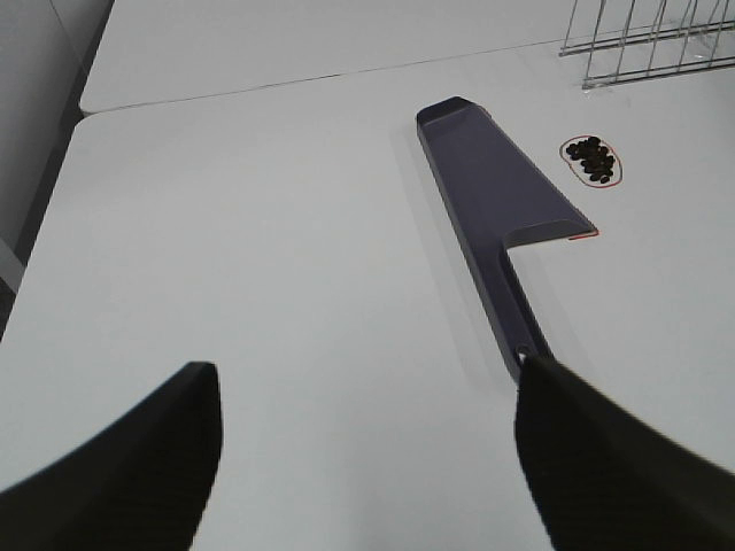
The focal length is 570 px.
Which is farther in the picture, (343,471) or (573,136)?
(573,136)

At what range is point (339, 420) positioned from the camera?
376 millimetres

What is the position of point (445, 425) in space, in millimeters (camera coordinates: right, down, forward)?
(52, 114, 369)

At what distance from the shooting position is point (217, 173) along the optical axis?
0.556 meters

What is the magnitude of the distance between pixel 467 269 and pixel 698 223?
196 millimetres

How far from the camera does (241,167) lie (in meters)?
0.560

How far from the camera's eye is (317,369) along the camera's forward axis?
40.5cm

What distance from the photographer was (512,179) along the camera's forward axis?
51.8 centimetres

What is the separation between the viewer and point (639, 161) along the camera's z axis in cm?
52.2

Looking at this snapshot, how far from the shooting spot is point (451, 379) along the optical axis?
39.2cm

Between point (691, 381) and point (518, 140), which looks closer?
point (691, 381)

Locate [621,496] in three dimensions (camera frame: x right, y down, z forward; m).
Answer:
(0.035, 0.034, 0.078)

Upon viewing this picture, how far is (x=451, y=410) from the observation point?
0.376 meters

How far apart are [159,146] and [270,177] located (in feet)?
0.445

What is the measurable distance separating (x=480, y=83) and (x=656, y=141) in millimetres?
187

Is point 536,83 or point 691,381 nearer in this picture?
point 691,381

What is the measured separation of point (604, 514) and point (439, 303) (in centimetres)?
35.4

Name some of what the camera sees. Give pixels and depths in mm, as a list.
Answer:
- beans [592, 161]: 521 mm
- dustpan [494, 183]: 517 mm
- rack [655, 46]: 626 mm
